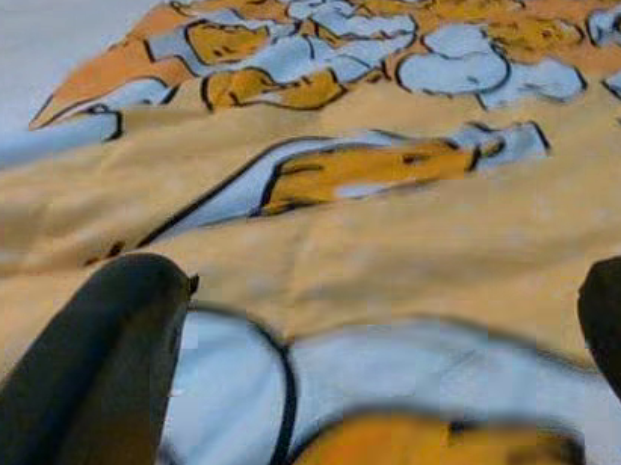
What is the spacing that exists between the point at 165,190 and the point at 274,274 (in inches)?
4.56

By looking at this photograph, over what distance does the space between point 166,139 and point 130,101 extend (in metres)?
0.121

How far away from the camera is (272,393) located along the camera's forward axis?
0.269 metres

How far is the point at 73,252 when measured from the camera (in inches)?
13.69

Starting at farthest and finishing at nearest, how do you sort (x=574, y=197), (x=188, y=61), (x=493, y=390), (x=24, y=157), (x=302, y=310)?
1. (x=188, y=61)
2. (x=24, y=157)
3. (x=574, y=197)
4. (x=302, y=310)
5. (x=493, y=390)

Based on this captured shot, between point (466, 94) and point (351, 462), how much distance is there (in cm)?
37.1

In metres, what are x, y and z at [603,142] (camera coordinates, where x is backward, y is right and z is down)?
(-0.422, 0.208, -0.064)

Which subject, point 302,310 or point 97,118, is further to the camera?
point 97,118

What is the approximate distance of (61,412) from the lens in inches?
2.43

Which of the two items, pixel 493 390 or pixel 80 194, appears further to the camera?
pixel 80 194

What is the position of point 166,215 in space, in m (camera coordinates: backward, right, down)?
(-0.369, -0.085, -0.010)

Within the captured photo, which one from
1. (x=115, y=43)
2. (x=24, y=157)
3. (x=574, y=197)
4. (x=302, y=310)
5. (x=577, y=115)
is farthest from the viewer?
(x=115, y=43)

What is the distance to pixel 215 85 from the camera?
551mm

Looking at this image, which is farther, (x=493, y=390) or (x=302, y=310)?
(x=302, y=310)

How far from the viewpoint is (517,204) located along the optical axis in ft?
1.169

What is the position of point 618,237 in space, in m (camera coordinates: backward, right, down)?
(-0.326, 0.169, 0.003)

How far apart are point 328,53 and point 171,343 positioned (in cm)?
58.8

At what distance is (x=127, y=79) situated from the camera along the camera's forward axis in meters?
0.604

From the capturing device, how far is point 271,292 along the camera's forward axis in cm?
30.6

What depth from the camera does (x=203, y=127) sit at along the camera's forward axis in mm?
475

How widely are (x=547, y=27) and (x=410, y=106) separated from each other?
1.003ft

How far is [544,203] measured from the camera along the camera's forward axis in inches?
14.06

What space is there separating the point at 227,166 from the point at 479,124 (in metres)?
0.193
